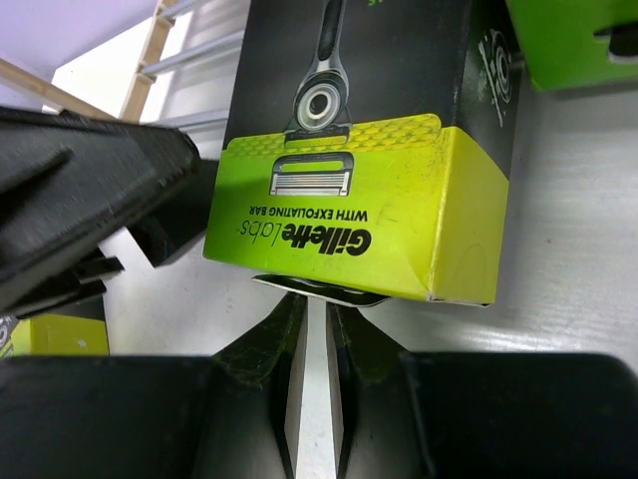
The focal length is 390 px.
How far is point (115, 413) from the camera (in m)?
0.03
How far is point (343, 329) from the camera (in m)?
0.10
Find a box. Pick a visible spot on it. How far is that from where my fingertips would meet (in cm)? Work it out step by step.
Where the fingertips would meet: at (309, 287), depth ≈ 14.9 cm
Box: at (364, 165), depth ≈ 11.4 cm
Ahead = object depth − fingertip depth = 11.4 − 14.9 = -3.5 cm
Right of the fingertips ≈ 1.7 cm
Down from the fingertips ≈ -4.0 cm
Distance = √(ahead² + right² + down²) = √((-3.5)² + 1.7² + (-4.0)²) = 5.6 cm
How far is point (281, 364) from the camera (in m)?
0.08
